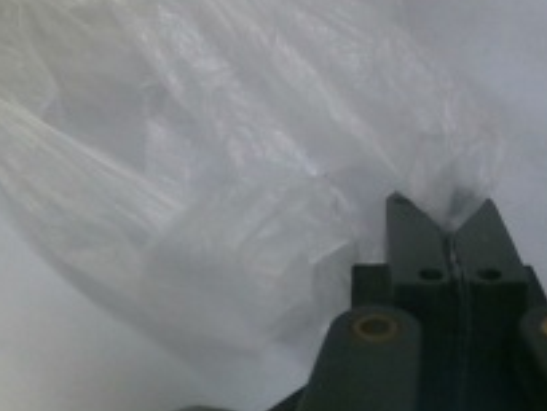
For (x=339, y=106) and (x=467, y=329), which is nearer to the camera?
(x=467, y=329)

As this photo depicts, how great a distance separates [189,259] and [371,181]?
4.9cm

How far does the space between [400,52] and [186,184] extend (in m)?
0.068

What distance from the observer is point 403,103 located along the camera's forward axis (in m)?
0.142

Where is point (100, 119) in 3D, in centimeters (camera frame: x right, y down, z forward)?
(-4.8, -2.5, 17.8)

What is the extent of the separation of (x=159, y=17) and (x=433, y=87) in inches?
3.31

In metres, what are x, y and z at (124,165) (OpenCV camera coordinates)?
(-0.040, -0.011, 0.172)

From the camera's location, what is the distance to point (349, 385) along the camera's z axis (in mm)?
61

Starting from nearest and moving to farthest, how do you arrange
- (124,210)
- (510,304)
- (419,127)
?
(510,304) < (419,127) < (124,210)

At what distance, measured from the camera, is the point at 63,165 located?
0.173 metres

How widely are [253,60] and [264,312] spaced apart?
7.0cm

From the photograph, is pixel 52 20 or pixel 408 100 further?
pixel 52 20

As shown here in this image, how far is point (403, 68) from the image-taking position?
149 millimetres

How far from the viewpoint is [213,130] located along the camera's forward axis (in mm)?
166

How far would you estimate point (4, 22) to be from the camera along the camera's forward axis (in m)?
0.190

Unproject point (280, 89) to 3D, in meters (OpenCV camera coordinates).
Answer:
(0.002, -0.032, 0.162)

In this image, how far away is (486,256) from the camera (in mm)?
83

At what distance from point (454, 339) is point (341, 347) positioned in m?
0.021

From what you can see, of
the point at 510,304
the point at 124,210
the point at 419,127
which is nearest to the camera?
the point at 510,304

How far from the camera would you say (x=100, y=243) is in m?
0.161

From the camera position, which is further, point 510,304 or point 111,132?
point 111,132

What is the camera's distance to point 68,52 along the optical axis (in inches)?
7.24

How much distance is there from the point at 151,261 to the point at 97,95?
0.182 ft
